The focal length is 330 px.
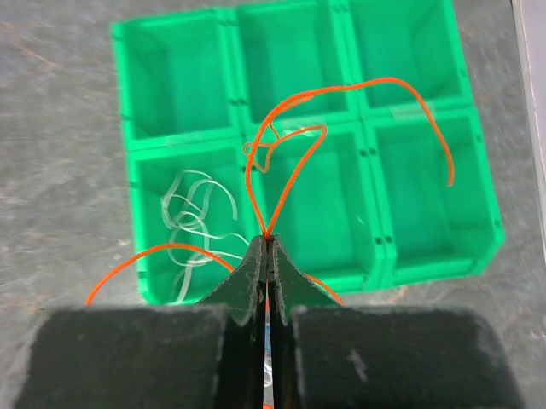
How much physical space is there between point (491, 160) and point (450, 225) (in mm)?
105

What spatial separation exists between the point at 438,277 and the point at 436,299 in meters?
0.049

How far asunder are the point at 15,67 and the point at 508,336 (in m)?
0.561

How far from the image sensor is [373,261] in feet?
1.098

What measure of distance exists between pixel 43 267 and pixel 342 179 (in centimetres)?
37.6

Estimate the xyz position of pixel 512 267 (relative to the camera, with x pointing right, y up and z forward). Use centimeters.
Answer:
(29.5, -7.6, 40.4)

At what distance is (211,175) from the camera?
0.404 meters

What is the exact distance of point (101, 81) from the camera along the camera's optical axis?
424 millimetres

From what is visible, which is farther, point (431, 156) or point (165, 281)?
point (431, 156)

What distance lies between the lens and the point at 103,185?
41.0 centimetres

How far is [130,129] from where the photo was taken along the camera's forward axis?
0.336 m

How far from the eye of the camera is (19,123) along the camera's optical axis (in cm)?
41.7

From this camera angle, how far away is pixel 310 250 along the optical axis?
1.311 ft

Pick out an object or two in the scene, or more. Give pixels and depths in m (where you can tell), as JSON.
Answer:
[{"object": "thin orange cable", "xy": [300, 167]}, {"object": "green bin tray", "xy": [230, 136], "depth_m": 0.335}]

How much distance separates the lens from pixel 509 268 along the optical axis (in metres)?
0.404

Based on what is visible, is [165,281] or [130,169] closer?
[130,169]

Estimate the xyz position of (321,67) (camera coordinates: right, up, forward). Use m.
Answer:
(0.063, 0.175, 0.423)

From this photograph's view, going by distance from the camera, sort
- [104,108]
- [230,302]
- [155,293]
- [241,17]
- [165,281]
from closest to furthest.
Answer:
[230,302] < [155,293] < [165,281] < [241,17] < [104,108]
